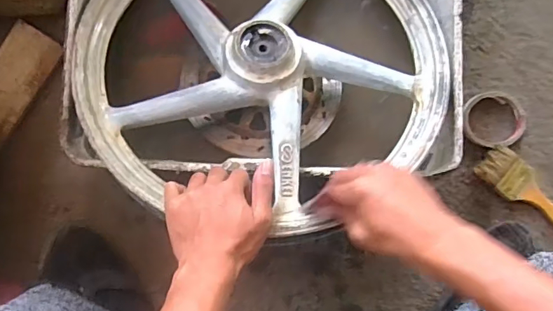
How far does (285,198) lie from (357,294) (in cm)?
24.5

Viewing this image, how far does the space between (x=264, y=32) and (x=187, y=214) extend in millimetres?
243

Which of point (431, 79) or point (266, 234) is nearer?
point (266, 234)

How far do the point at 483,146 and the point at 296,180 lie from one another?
324 millimetres

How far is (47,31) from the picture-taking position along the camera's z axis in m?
0.679

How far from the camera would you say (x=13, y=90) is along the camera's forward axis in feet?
2.190

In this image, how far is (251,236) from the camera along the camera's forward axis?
1.492 feet

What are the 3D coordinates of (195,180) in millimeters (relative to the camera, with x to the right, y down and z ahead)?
(-87, 26, 507)

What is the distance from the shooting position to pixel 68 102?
0.556 m

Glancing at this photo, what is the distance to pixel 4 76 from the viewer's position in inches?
26.15

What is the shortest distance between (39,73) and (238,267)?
44.8 centimetres

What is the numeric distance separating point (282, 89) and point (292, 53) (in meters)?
0.045

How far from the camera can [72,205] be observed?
656 mm

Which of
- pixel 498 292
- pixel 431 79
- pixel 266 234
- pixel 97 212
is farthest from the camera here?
pixel 97 212

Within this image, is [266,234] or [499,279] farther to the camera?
[266,234]

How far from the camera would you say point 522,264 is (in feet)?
1.201

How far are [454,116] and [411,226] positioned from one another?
0.229 metres

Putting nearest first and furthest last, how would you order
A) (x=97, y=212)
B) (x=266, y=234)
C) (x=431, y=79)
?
(x=266, y=234)
(x=431, y=79)
(x=97, y=212)

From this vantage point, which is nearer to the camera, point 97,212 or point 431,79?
point 431,79

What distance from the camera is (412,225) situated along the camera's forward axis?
409 millimetres

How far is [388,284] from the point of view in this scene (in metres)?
0.690

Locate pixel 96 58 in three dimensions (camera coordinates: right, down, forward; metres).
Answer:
(-0.220, -0.119, 0.575)

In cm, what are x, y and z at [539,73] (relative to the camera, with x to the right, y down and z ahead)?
(38.7, -12.1, 71.7)
